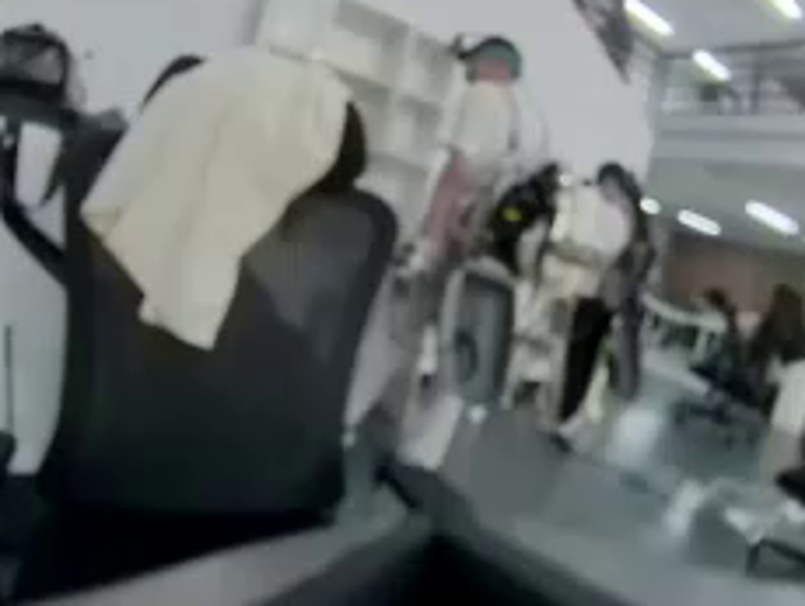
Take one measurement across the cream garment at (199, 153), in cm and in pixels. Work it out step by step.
Physical size ~ 25.1 cm
Edges: (142, 113), (286, 213)
Apparent size = sqrt((286 - 142)**2 + (213 - 113)**2) = 175 px
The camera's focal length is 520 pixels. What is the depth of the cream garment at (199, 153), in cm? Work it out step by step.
Distance from the camera = focal length * physical size / apparent size = 520 * 25.1 / 175 = 74.6 cm
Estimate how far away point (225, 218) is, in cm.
72.0
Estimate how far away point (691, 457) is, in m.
2.82
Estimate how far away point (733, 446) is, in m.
3.18
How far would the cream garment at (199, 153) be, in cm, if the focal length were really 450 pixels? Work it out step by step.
Distance from the camera = focal length * physical size / apparent size = 450 * 25.1 / 175 = 64.5 cm
